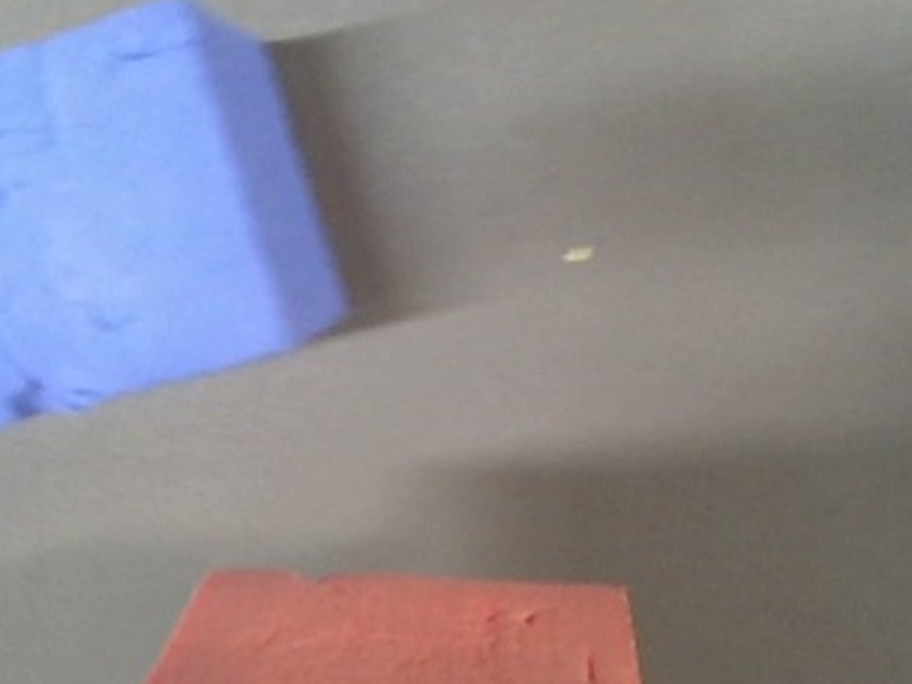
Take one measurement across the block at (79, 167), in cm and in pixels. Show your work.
Real span ≈ 5.6 cm
Opposite edges: (40, 44), (149, 384)
Span in pixels = √((149 − 40)² + (384 − 44)²) = 357 px
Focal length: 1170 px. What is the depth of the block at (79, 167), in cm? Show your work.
Depth = focal length × real span ÷ span in pixels = 1170 × 5.6 ÷ 357 = 18.4 cm
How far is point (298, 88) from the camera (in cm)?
23.8
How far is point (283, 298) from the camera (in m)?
0.193
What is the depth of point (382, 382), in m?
0.251
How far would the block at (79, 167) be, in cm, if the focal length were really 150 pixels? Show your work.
Depth = focal length × real span ÷ span in pixels = 150 × 5.6 ÷ 357 = 2.4 cm
